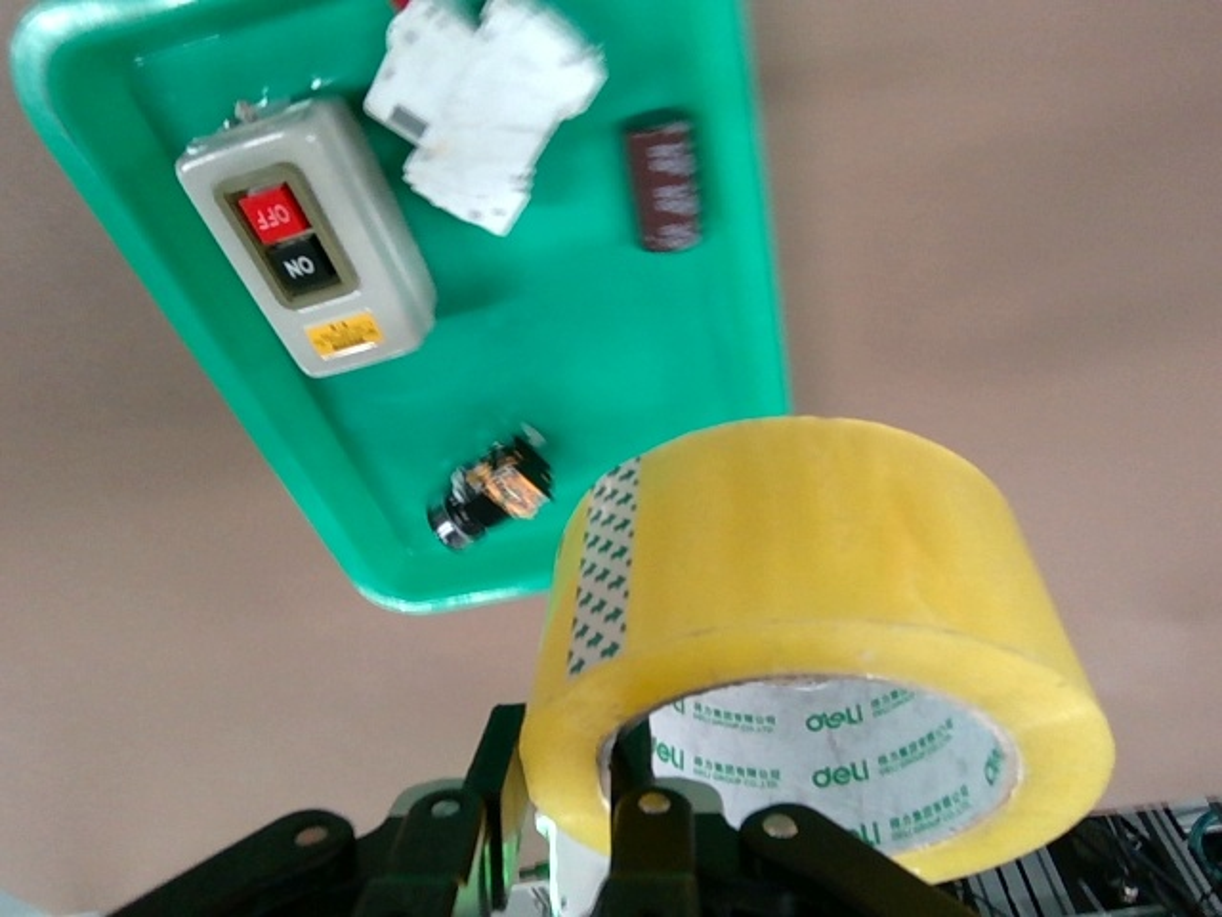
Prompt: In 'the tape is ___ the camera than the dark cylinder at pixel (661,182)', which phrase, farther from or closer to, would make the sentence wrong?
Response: Farther from

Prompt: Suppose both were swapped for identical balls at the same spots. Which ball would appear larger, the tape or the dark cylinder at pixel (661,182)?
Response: The tape

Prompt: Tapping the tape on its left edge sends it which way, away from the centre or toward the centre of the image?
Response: Away from the centre

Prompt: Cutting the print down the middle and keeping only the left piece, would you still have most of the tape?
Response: No

